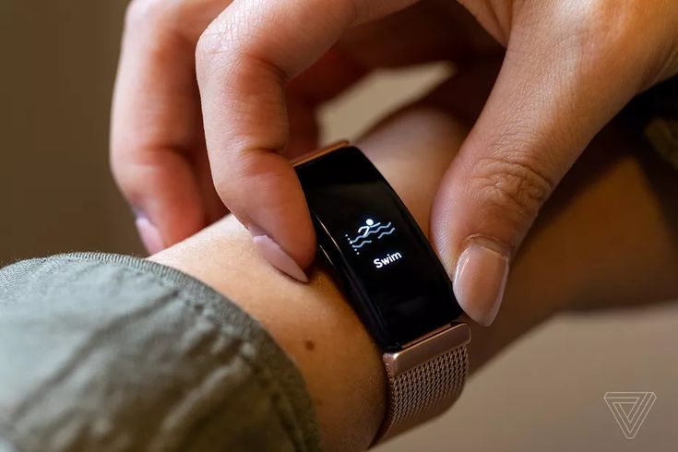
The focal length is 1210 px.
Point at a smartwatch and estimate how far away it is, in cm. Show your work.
Pixel: (389, 283)
Endpoints: (331, 148), (442, 410)
Size in pixels = √((442 − 331)² + (410 − 148)²) = 285 px
Actual size ≈ 5.2 cm
Depth = focal length × actual size ÷ size in pixels = 1210 × 5.2 ÷ 285 = 22.1 cm
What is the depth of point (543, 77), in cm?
22.3
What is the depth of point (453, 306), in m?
0.221
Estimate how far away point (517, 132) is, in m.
0.225
